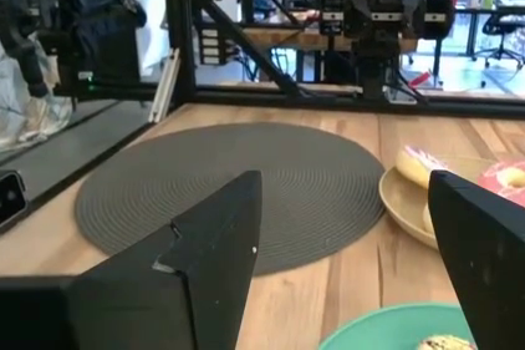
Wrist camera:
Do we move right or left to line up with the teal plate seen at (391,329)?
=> Right
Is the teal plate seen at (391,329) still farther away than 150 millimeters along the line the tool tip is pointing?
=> No
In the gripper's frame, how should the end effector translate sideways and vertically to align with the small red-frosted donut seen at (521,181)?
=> Right 210 millimeters, down 156 millimeters
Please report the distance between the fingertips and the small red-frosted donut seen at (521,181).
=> Around 389 millimeters
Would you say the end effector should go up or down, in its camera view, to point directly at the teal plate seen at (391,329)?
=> Down
